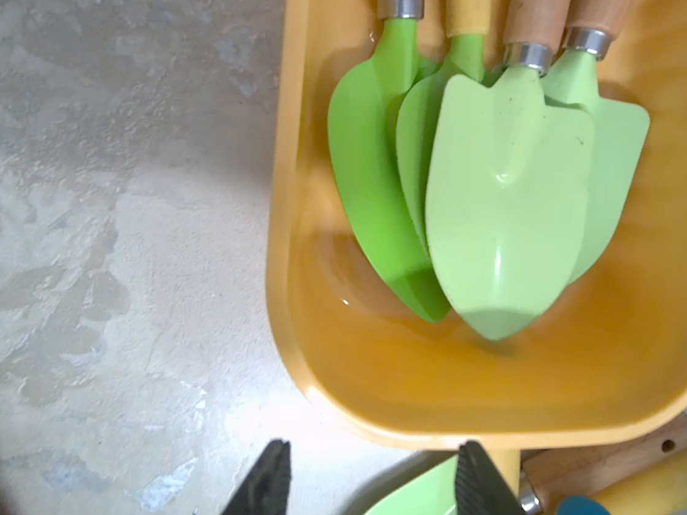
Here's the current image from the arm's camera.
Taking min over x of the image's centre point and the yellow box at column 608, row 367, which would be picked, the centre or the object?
the centre
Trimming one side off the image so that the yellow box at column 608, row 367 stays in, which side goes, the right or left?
left
